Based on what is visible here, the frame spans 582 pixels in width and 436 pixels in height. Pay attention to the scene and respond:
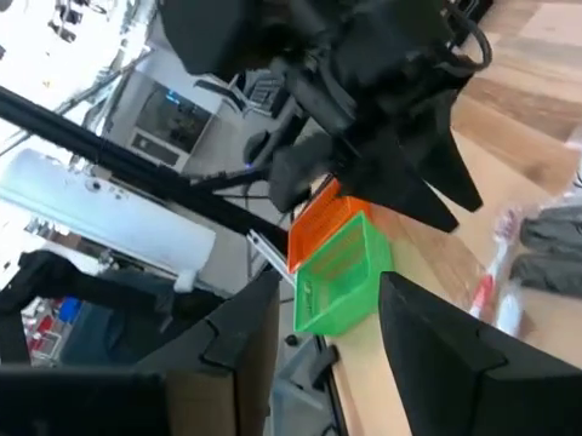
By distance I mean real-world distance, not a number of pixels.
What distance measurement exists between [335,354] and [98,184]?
4.43 metres

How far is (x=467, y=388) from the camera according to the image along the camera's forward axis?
6.2 cm

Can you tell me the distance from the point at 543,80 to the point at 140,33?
5163 mm

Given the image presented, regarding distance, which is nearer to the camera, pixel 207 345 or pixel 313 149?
pixel 207 345

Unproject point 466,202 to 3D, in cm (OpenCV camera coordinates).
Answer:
(12.0, -1.0, 26.9)

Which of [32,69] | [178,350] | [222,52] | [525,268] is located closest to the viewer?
[178,350]

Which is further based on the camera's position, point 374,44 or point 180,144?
point 180,144

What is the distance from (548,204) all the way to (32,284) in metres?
0.70

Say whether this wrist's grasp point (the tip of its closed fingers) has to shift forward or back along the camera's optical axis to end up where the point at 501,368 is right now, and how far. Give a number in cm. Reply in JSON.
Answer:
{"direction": "back", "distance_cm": 5.2}

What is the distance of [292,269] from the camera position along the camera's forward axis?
1.953 ft

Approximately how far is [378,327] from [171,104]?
5015 mm

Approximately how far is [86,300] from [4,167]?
4197 mm

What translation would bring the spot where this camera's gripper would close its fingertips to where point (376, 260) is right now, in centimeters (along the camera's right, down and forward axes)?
(8.9, 3.1, 35.1)

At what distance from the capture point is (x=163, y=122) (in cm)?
495.7

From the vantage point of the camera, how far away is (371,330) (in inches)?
18.75

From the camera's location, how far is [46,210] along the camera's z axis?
159.67 inches

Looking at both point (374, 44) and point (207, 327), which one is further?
point (374, 44)

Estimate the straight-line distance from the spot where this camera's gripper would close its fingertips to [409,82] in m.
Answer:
0.18

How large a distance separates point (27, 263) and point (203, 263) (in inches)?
163.60

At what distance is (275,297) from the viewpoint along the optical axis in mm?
91

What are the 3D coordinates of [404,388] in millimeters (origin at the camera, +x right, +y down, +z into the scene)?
(25, 38, 87)

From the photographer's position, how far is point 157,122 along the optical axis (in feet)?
16.21

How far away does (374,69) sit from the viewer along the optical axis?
235 millimetres

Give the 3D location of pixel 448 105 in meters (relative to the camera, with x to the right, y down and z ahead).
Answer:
(0.108, -0.077, 0.270)

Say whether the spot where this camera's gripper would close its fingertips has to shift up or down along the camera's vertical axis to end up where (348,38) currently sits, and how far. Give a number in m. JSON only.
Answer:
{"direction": "up", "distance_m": 0.128}

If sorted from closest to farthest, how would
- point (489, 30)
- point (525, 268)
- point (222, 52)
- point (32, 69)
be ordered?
point (222, 52)
point (525, 268)
point (489, 30)
point (32, 69)

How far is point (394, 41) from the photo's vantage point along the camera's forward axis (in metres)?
0.22
